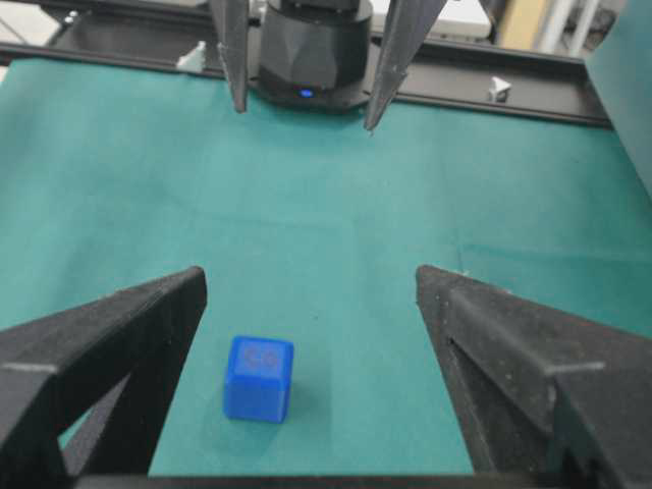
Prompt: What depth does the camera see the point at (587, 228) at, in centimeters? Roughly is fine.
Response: 63 centimeters

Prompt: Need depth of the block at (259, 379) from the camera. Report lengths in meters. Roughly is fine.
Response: 0.40 meters

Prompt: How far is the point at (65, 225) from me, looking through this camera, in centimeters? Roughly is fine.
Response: 53 centimeters

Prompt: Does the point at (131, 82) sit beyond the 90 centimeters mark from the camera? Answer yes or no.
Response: No

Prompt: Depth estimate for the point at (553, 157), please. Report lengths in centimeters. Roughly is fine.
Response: 71 centimeters

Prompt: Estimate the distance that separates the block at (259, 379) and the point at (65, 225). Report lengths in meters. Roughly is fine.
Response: 0.24 meters

